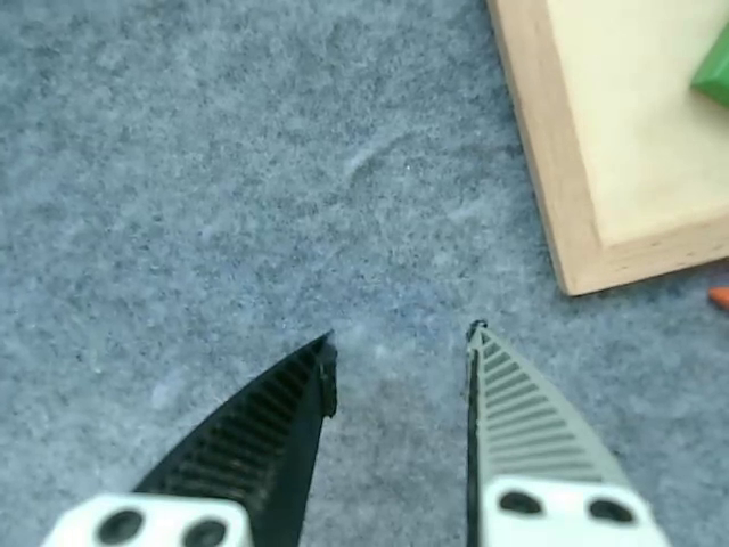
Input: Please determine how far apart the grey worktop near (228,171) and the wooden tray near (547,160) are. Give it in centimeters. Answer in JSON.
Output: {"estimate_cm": 7.5}
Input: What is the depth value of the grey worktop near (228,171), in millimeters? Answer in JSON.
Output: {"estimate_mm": 128}
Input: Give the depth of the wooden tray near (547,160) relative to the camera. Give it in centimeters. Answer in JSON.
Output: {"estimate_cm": 11.3}
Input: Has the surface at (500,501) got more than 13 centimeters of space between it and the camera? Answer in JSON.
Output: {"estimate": false}
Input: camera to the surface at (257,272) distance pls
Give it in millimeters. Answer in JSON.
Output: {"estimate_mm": 133}
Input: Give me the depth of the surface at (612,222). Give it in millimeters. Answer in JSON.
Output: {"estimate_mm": 119}
